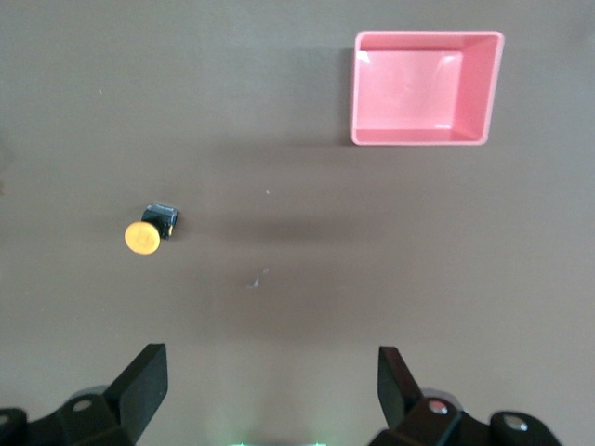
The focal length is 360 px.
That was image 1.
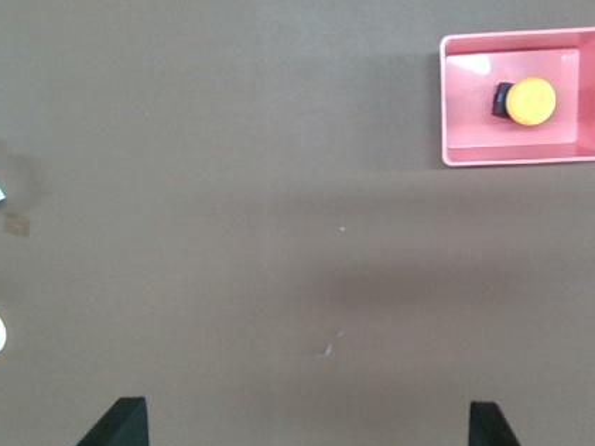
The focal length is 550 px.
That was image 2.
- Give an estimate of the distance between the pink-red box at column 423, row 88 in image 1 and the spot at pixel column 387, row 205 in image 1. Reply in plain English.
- Around 14.9 centimetres, point to point.
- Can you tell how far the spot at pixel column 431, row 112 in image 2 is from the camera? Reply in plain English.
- Its depth is about 52.4 centimetres.
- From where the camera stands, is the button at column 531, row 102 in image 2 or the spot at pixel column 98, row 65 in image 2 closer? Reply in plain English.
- The button at column 531, row 102 in image 2.
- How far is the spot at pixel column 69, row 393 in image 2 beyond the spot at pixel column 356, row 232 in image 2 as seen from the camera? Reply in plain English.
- My estimate is 9.6 centimetres.
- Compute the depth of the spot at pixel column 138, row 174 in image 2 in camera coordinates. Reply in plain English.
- Around 58.7 centimetres.
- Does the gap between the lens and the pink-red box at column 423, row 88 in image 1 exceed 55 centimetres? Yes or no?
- No
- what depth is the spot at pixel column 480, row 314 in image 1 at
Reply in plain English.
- The spot at pixel column 480, row 314 in image 1 sits about 54.3 centimetres away.
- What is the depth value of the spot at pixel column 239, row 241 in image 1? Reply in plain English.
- About 49.4 centimetres.
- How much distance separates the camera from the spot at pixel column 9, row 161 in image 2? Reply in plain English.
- 60.9 centimetres from the camera.
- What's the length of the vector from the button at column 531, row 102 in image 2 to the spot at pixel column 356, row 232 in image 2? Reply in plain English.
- approx 21.4 centimetres
